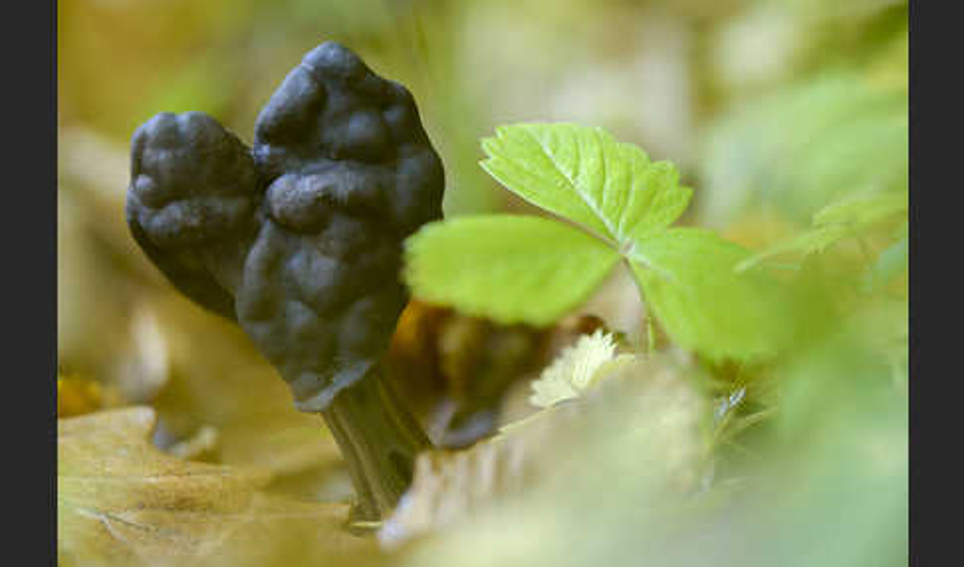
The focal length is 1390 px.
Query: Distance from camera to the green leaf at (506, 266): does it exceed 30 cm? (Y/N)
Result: N.
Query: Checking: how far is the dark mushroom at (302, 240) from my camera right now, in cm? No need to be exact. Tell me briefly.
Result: In this image, the depth of the dark mushroom at (302, 240) is roughly 19 cm.
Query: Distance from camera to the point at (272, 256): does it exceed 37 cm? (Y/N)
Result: N.
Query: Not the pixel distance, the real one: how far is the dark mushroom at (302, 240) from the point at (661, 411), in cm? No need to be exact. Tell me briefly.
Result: Between the dark mushroom at (302, 240) and the point at (661, 411), the distance is 6 cm.
